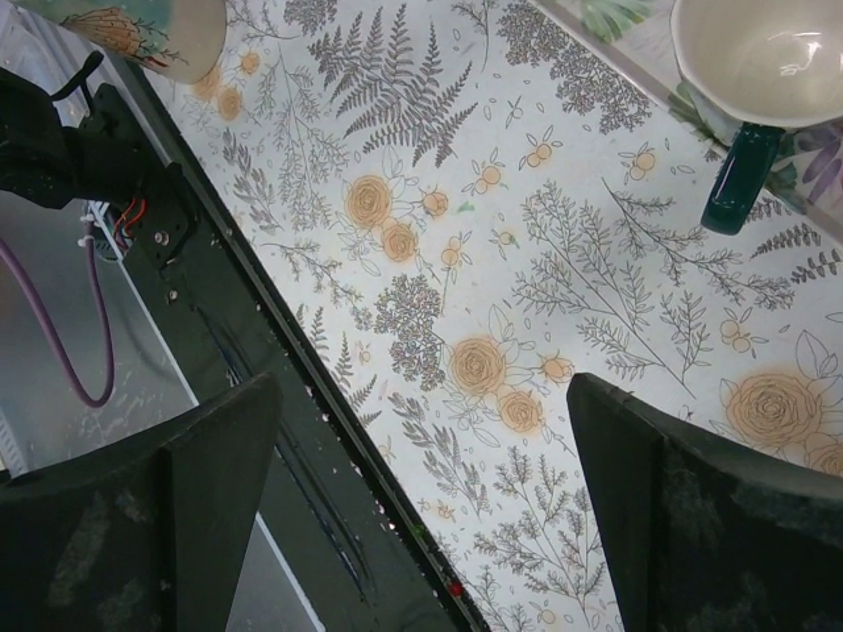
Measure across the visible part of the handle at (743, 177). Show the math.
Actual size ≈ 1.5 cm
Endpoints: (722, 168), (762, 186)
Size in the image = √((762 − 722)² + (186 − 168)²) = 44 px
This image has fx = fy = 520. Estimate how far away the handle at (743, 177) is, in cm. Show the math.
Distance from the camera = focal length × actual size ÷ size in the image = 520 × 1.5 ÷ 44 = 17.7 cm
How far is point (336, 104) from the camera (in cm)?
39.5
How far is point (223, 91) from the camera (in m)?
0.452
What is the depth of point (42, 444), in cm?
63.2
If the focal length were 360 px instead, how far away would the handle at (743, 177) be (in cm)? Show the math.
Distance from the camera = focal length × actual size ÷ size in the image = 360 × 1.5 ÷ 44 = 12.3 cm
